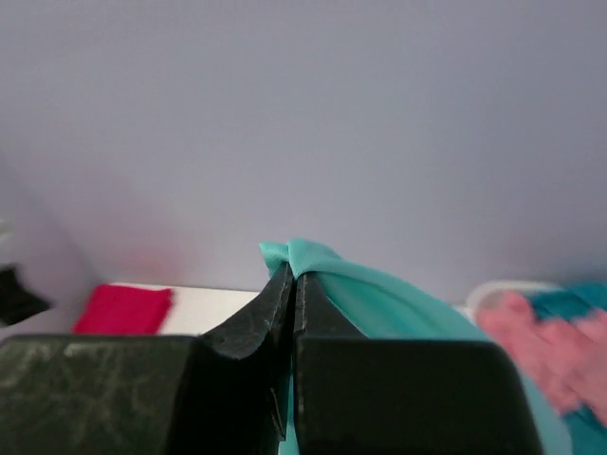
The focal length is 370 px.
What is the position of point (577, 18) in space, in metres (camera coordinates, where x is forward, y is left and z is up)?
(0.391, -0.281, 0.219)

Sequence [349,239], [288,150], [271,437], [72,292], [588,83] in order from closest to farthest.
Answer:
1. [271,437]
2. [588,83]
3. [288,150]
4. [349,239]
5. [72,292]

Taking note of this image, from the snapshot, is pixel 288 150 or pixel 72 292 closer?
pixel 288 150

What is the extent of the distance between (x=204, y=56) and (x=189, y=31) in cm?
3.5

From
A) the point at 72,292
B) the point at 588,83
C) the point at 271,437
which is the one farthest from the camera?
the point at 72,292

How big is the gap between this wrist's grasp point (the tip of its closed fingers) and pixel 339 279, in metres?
0.017

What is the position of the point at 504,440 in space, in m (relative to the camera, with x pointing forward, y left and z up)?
(0.028, -0.015, -0.017)

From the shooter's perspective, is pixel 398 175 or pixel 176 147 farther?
pixel 176 147

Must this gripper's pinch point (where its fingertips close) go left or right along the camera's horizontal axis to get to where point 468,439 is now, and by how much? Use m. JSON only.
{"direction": "right", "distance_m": 0.018}

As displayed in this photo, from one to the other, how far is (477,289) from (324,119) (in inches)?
17.44

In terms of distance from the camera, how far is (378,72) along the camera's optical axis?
47.8 cm

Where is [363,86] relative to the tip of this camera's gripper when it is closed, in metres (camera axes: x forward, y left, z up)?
(0.347, -0.075, 0.204)

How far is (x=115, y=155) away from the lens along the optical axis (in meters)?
0.699

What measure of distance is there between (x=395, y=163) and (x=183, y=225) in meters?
0.469

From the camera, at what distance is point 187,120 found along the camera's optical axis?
23.74 inches

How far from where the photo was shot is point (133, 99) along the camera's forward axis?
0.599 meters

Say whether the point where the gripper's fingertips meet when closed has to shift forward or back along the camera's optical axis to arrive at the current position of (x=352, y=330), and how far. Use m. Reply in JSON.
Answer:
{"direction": "back", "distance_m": 0.066}

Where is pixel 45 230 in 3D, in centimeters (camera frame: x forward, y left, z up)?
(88.6, 64.0, -1.5)

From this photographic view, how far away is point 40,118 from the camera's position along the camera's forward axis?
67.9cm

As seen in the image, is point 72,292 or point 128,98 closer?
point 128,98

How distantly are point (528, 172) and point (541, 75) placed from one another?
13.9 centimetres

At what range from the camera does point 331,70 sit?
0.490m

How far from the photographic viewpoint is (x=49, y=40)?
560mm

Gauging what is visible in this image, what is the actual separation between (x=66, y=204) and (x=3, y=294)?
0.332 m

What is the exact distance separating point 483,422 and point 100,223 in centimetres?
97.6

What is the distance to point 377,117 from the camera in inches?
20.50

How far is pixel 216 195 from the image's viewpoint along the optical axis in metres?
0.707
